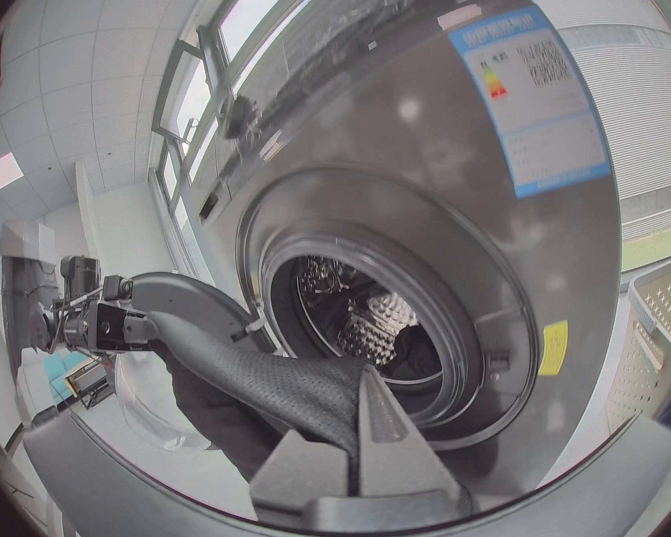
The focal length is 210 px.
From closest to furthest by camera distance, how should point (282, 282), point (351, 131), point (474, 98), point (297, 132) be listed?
point (474, 98)
point (351, 131)
point (297, 132)
point (282, 282)

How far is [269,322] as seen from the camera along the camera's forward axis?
15.43 inches

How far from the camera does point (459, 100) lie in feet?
0.281

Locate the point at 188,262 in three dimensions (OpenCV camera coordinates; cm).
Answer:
(-233.8, -6.7, 289.3)

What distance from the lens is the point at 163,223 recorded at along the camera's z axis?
8.771 ft

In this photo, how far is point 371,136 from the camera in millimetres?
129

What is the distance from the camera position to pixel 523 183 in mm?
85

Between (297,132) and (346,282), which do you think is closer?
(297,132)

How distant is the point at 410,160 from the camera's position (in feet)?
0.399

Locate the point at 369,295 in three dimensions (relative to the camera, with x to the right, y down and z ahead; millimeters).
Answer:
(101, 80, 608)

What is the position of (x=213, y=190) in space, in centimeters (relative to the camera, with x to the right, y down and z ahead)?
(-20.1, -12.5, 29.5)

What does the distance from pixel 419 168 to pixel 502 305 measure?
119mm

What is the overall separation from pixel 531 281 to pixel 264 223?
28.9 centimetres

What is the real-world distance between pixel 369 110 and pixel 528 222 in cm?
13.1

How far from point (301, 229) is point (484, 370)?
0.240 meters

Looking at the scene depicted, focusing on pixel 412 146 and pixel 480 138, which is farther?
pixel 412 146

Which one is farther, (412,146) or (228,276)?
(228,276)

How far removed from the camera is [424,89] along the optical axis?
0.093 meters

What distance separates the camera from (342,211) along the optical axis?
0.602ft

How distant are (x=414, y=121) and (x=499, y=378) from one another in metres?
0.230

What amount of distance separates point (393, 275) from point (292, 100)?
0.180 metres

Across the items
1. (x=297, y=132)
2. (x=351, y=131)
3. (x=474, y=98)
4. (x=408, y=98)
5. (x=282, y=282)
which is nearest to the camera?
(x=474, y=98)

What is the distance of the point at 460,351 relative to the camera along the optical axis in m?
0.164
